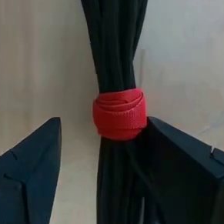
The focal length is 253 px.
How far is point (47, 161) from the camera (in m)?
0.08
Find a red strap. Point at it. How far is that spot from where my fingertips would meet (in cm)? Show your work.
Where the fingertips would meet: pixel (109, 131), depth ≈ 10.9 cm
Red strap: pixel (119, 113), depth ≈ 10.0 cm
Forward = object depth - fingertip depth = 10.0 - 10.9 = -0.9 cm
Right of the fingertips ≈ 0.3 cm
Down from the fingertips ≈ -0.8 cm
Straight-line distance = sqrt(forward^2 + right^2 + down^2) = sqrt((-0.9)^2 + 0.3^2 + (-0.8)^2) = 1.2 cm
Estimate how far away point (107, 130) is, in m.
0.10
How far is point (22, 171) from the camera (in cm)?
6.3
